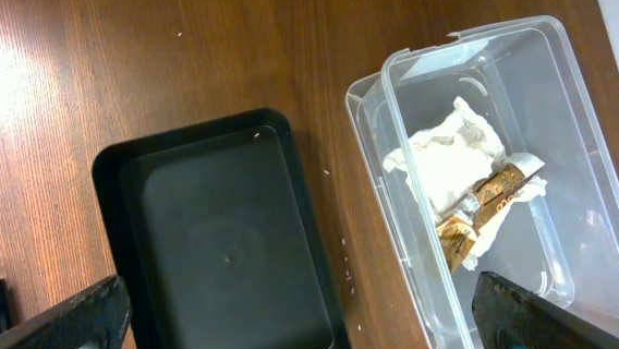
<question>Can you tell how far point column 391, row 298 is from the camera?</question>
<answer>about 39.2 centimetres</answer>
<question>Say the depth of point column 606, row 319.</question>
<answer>about 36.1 centimetres</answer>
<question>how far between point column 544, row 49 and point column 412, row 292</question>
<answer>about 28.5 centimetres</answer>
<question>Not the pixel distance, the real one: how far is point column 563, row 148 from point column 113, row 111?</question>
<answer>about 46.4 centimetres</answer>
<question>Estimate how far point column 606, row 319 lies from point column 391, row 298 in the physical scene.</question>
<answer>about 21.3 centimetres</answer>
